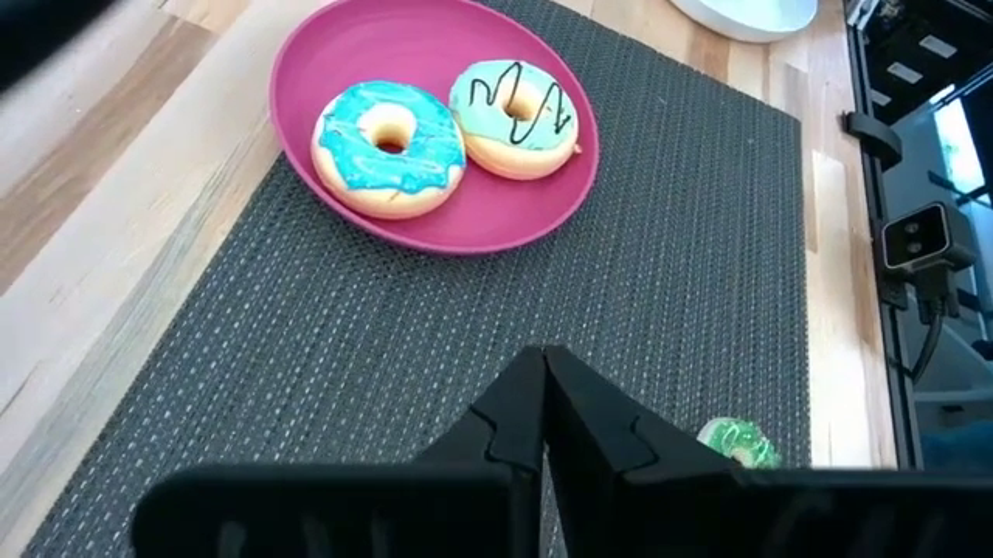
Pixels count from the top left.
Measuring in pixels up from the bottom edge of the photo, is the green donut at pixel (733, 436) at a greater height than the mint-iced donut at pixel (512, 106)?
no
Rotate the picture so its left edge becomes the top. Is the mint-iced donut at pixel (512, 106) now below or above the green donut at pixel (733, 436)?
above
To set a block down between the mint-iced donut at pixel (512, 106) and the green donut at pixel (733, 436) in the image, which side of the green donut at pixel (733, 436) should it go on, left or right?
left
